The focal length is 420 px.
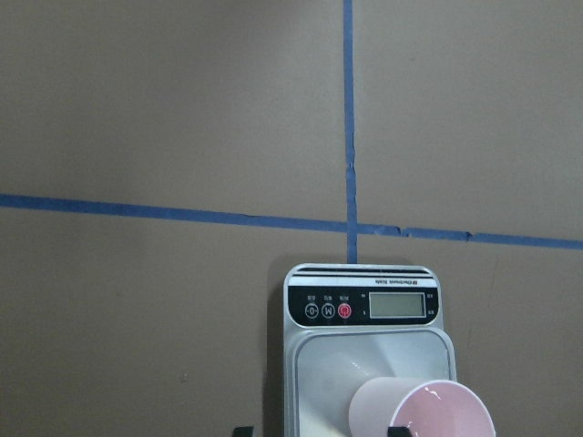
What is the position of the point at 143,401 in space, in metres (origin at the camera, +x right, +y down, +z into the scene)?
(-0.115, 0.140, 0.327)

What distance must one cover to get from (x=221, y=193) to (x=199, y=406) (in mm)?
176

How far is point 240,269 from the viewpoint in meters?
0.365

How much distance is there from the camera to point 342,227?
398 millimetres

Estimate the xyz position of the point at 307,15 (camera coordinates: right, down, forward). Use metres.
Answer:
(0.016, -0.208, 0.429)

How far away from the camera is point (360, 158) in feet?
1.365

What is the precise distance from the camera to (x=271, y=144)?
39.4 centimetres

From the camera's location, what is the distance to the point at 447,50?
0.469m

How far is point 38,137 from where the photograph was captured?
1.124ft

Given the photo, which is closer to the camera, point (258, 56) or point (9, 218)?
point (9, 218)

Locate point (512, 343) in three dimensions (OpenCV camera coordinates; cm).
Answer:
(22.1, 12.3, 42.5)

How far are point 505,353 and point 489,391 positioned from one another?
0.040 metres

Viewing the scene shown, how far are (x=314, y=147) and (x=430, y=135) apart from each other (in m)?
0.130

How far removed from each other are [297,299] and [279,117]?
17.1 centimetres

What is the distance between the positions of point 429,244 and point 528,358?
155 millimetres

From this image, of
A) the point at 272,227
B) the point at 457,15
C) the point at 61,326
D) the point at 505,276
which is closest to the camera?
the point at 61,326

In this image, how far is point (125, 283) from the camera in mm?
340

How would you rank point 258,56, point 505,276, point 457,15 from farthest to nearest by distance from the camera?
point 457,15 → point 505,276 → point 258,56

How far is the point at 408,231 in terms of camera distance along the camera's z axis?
41.6 cm

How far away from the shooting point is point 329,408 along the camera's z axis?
33.1cm

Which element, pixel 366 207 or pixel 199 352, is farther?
pixel 366 207

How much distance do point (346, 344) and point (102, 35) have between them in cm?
33.8

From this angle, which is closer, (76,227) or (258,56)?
(76,227)
